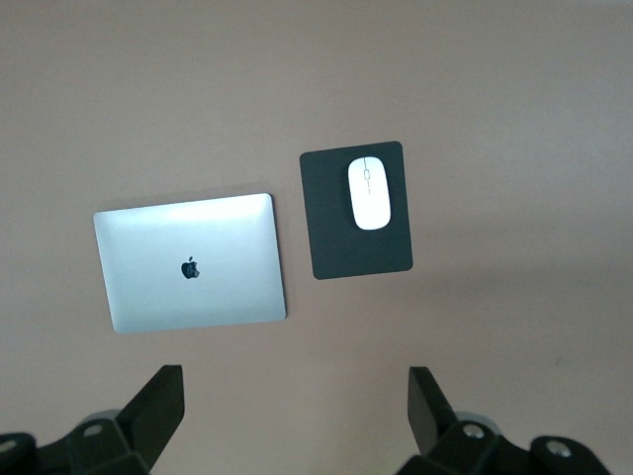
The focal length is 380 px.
Question: x, y, z in inches of the white mouse relative to the camera (x right, y down, z forward)?
Answer: (2.8, -4.2, 23.3)

Question: where is the silver laptop relative to the camera? answer as x, y, z in inches, using x right, y down, z forward.
Answer: (-8.4, 1.5, 25.2)

